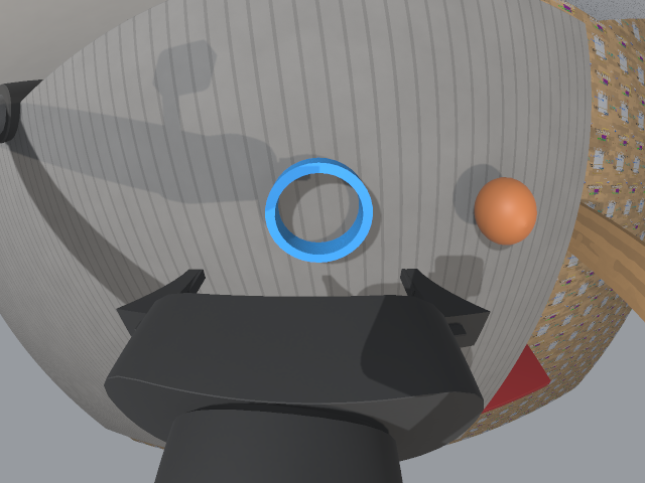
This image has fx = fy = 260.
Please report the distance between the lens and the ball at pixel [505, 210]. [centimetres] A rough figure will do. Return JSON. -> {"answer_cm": 19}
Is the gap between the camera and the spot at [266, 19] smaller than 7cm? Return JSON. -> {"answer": false}
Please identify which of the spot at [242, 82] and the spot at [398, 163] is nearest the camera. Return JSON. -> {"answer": "spot at [242, 82]"}
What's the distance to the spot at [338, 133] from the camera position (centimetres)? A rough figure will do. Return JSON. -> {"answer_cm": 21}
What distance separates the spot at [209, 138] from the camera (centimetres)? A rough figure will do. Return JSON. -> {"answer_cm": 21}
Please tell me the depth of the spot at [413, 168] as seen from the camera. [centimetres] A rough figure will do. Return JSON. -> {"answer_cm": 23}
